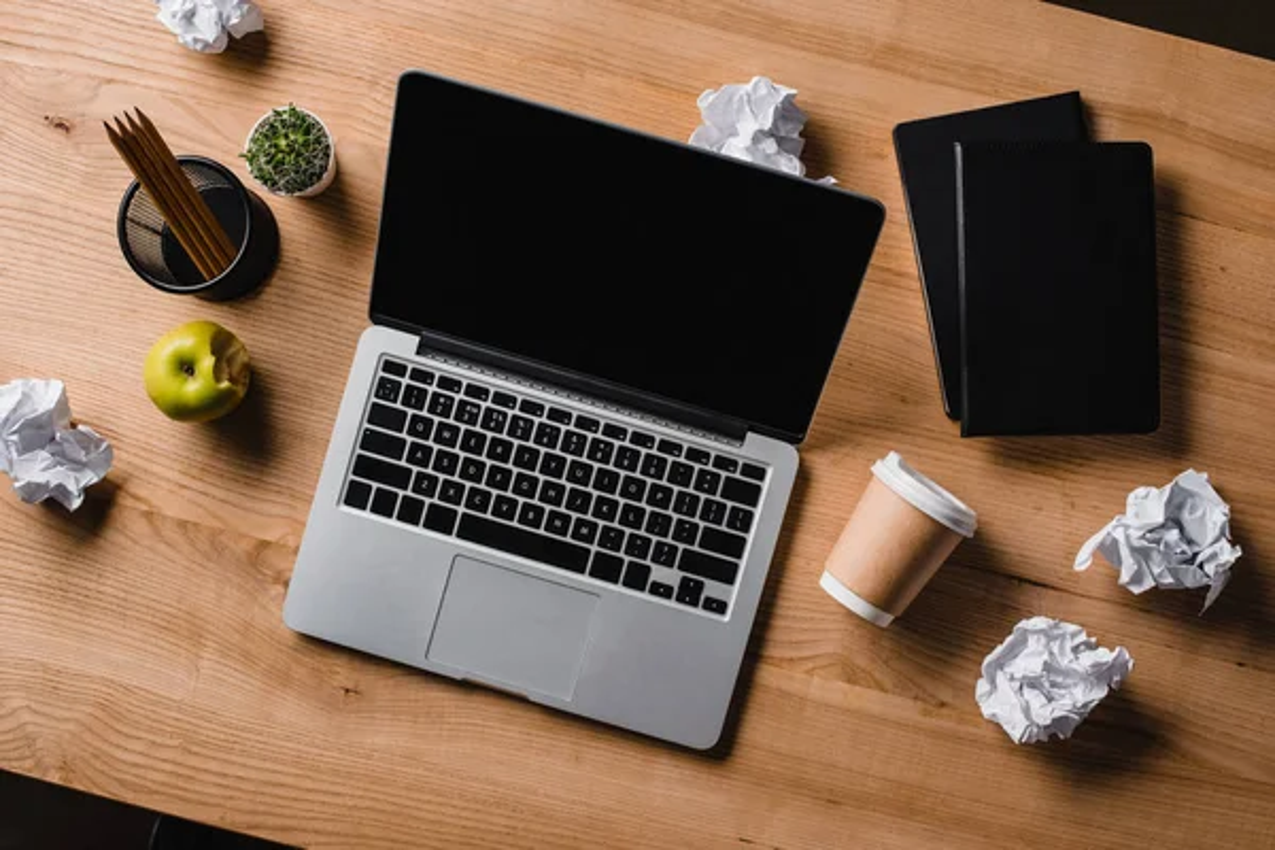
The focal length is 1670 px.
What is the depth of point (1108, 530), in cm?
114.3
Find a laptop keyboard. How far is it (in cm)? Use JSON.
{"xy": [555, 487], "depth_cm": 112.7}
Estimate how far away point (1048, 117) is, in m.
1.158
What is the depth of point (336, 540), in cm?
112.8
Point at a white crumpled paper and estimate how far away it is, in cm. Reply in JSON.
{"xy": [1169, 538], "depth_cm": 113.5}
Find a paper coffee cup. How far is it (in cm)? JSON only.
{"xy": [895, 540], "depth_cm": 109.9}
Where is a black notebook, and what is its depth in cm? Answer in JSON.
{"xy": [942, 202], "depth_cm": 116.2}
